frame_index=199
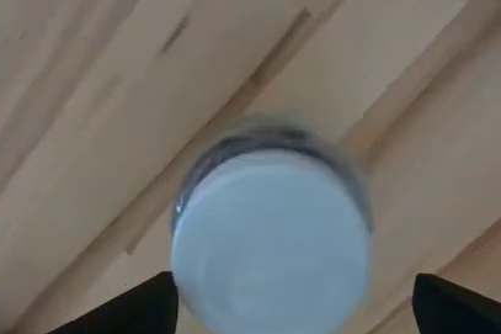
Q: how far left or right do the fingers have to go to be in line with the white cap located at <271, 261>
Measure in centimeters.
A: left 0.9 centimeters
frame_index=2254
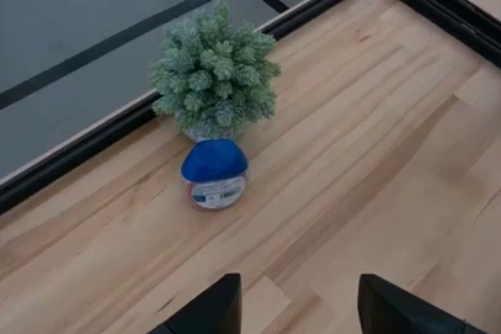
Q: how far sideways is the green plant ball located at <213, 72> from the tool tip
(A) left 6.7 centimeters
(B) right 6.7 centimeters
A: (A)
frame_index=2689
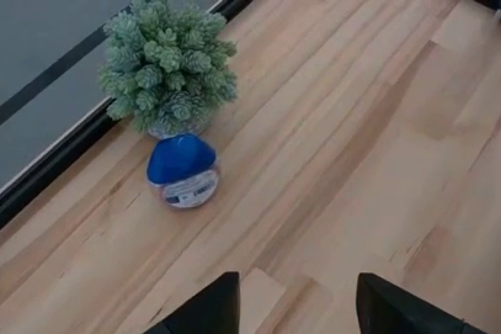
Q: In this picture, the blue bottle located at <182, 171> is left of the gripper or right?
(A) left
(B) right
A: (A)
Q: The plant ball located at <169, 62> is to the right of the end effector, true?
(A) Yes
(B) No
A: (B)
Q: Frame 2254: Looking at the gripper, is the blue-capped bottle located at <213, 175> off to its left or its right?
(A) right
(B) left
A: (B)
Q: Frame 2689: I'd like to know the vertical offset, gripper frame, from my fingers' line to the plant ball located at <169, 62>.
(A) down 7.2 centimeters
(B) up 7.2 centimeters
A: (B)
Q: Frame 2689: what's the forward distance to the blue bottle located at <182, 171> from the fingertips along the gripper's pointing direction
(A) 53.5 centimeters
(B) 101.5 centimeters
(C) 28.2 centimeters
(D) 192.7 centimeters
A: (C)
